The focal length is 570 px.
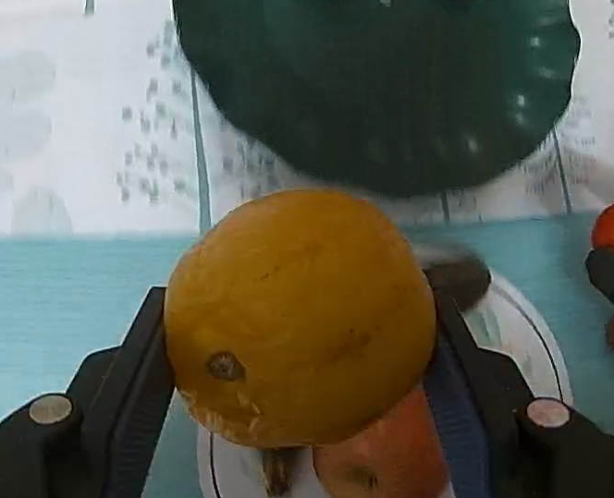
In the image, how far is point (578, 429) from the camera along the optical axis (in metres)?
0.074

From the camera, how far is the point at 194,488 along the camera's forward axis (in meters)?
0.270

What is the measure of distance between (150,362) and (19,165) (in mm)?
235

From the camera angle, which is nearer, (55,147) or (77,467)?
(77,467)

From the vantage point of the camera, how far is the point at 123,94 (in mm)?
293

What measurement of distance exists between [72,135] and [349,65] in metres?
0.160

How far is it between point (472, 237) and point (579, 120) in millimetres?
112

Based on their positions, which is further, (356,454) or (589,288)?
(589,288)

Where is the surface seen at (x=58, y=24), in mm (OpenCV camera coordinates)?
(-147, -128, 293)

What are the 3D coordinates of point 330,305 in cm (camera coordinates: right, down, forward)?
(0.4, 0.9, 9.1)

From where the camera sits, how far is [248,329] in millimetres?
92

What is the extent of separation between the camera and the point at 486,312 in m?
0.302

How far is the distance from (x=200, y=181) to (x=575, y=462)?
0.823ft

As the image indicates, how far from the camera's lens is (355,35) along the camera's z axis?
30.9 cm

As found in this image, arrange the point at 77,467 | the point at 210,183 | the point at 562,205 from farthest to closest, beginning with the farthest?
1. the point at 562,205
2. the point at 210,183
3. the point at 77,467

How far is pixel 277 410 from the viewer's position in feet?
0.314

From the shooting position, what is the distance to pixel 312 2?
0.308m

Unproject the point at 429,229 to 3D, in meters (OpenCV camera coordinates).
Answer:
(0.066, -0.010, 0.304)

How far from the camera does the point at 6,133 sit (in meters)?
0.281

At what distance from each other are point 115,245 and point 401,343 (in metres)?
0.219

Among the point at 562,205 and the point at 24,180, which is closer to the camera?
the point at 24,180

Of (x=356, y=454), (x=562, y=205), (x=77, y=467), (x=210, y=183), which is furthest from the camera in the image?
(x=562, y=205)

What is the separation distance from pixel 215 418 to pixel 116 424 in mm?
27
